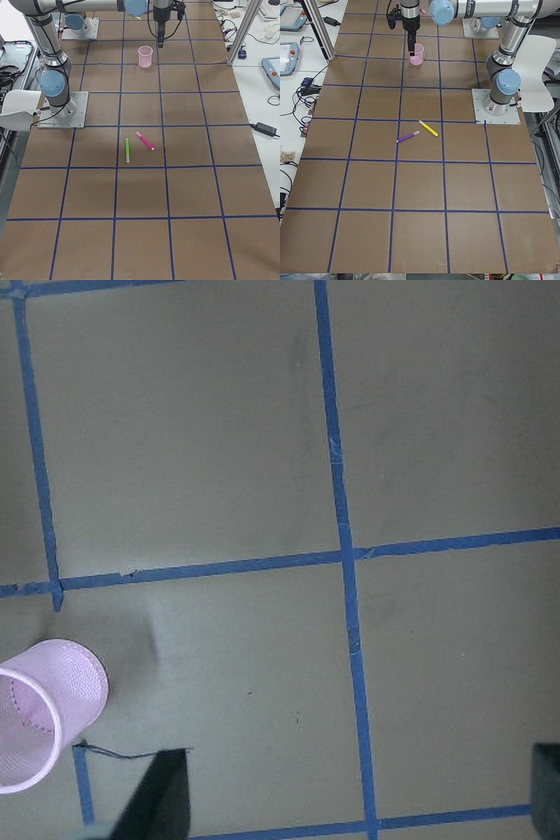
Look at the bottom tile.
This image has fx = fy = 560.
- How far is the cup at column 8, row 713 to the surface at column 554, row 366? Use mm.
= 524
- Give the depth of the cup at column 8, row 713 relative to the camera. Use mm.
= 470
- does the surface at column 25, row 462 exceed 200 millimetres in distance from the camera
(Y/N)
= Y
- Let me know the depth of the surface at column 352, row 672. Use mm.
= 479
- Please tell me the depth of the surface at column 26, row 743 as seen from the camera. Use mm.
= 455
